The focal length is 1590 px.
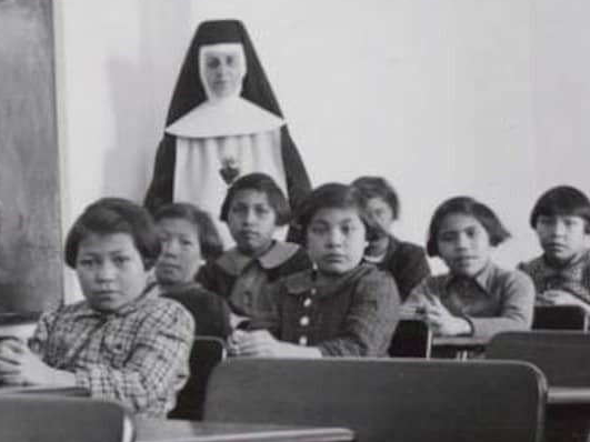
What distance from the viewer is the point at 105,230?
3.37 metres

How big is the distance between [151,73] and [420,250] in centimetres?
121

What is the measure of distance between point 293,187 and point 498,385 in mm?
4035

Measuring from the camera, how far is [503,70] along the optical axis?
787cm

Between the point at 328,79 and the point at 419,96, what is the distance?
2.47 feet

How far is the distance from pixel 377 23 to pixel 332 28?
35 centimetres

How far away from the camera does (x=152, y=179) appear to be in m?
5.72

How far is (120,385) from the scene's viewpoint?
302 centimetres

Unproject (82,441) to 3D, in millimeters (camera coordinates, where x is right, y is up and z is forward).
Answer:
(-175, -181, 1306)

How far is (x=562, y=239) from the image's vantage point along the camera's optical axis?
6077mm

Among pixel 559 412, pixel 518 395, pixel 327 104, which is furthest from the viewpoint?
pixel 327 104

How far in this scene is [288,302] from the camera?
172 inches

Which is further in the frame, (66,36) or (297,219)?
(66,36)

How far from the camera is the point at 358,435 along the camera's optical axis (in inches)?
72.4

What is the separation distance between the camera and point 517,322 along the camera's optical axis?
4.82 metres

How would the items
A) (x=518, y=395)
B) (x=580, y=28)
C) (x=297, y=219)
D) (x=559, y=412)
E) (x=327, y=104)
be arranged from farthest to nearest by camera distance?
1. (x=580, y=28)
2. (x=327, y=104)
3. (x=297, y=219)
4. (x=559, y=412)
5. (x=518, y=395)

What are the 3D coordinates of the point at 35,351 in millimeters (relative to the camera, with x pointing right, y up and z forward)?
(-569, -286, 3476)

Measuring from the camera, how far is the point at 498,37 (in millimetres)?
7825

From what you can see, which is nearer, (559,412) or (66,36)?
(559,412)

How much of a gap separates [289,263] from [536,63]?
3237 mm

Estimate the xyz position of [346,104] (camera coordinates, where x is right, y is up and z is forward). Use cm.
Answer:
(22, 49, 675)

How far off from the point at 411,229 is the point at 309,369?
17.1ft

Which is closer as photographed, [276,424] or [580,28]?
[276,424]
